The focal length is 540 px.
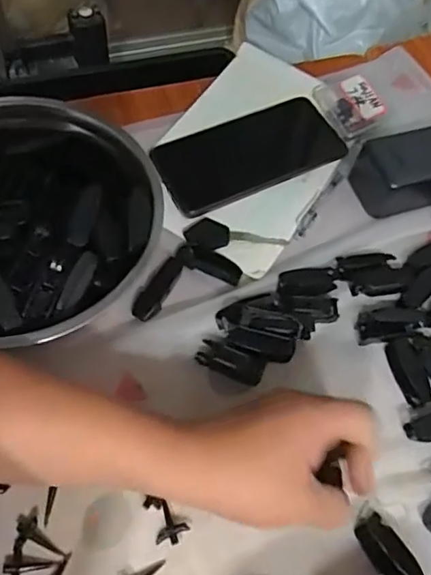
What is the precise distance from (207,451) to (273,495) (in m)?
0.041

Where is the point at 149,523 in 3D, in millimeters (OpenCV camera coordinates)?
(-40, 144, 348)

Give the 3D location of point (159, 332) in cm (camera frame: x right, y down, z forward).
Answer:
(-4.0, 3.2, 39.5)

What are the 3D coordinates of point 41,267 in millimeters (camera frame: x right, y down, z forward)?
(-119, -14, 376)

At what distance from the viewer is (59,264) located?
0.381 metres

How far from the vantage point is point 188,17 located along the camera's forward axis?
135.9cm

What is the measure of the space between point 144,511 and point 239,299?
0.516 feet

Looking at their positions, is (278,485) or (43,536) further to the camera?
(43,536)

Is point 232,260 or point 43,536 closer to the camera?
point 43,536

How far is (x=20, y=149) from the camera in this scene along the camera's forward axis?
0.413m

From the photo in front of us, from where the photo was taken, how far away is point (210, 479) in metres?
0.291

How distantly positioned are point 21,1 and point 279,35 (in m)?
0.692

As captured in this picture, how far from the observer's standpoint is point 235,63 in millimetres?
512

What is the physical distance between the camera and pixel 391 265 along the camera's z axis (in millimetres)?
431

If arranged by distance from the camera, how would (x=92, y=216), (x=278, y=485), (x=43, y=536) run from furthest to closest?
(x=92, y=216), (x=43, y=536), (x=278, y=485)

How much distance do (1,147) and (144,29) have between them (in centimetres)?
115.9

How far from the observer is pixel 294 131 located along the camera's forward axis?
488 mm

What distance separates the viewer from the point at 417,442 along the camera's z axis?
15.20 inches

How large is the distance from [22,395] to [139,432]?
0.207 ft

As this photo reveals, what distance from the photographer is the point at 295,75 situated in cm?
50.4

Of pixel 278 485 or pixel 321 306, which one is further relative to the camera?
pixel 321 306

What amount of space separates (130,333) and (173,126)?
0.656ft

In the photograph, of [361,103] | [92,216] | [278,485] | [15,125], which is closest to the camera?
[278,485]
